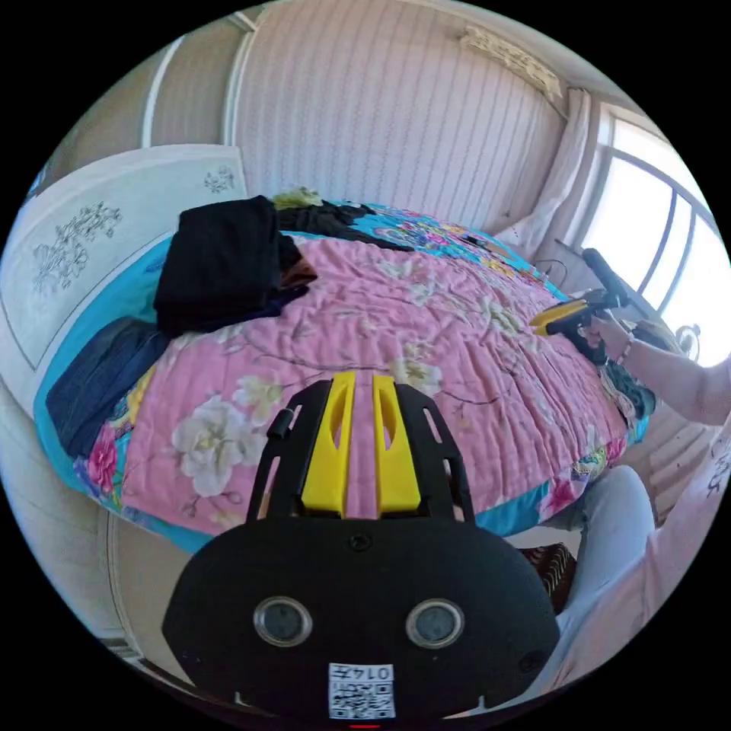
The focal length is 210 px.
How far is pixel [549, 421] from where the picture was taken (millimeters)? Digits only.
410
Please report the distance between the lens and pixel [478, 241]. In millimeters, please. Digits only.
1424
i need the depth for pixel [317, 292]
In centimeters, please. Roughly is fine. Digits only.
54
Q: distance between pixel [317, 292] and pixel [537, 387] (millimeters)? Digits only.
654
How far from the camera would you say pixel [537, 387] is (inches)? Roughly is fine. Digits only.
19
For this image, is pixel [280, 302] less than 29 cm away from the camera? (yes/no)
no
